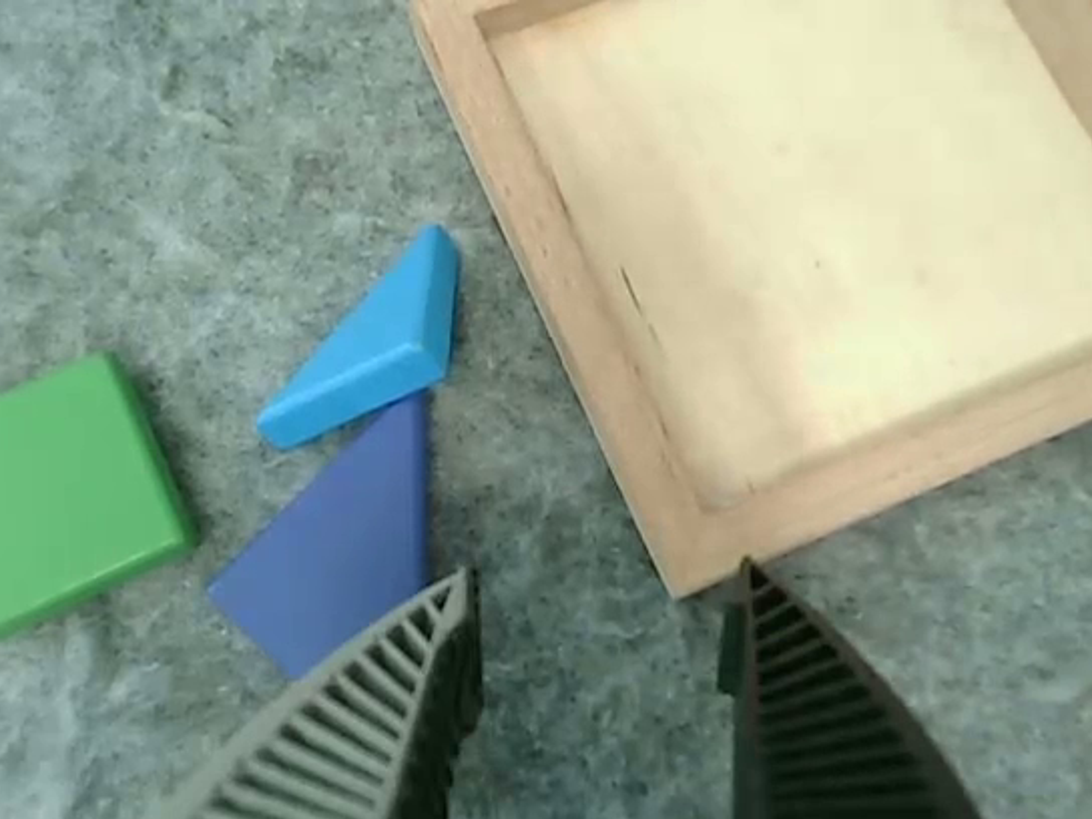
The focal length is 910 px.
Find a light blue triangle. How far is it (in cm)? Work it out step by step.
Pixel: (368, 352)
Endpoints: (311, 439), (458, 274)
Size in pixels = sqrt((458 - 311)^2 + (439 - 274)^2) = 221 px
Actual size ≈ 3.9 cm
Depth = focal length * actual size / size in pixels = 910 * 3.9 / 221 = 16.1 cm
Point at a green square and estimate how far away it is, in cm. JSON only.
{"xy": [55, 494], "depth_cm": 14.5}
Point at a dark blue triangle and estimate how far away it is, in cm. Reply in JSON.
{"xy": [338, 544], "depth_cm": 14.9}
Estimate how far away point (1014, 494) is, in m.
0.166
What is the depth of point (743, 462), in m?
0.170
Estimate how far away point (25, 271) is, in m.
0.162
